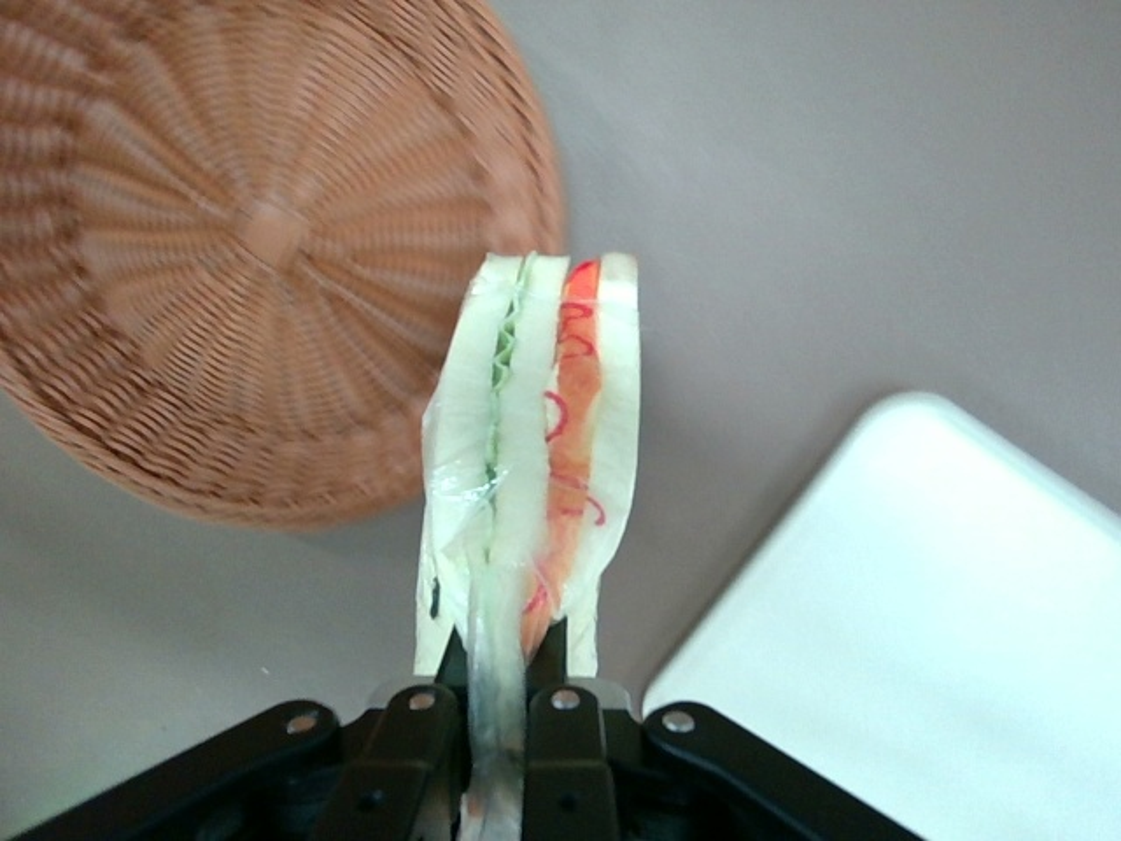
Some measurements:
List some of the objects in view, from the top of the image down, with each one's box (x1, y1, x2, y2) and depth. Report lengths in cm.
brown wicker basket: [0, 0, 562, 529]; 35.2 cm
white cutting board: [643, 394, 1121, 841]; 40.7 cm

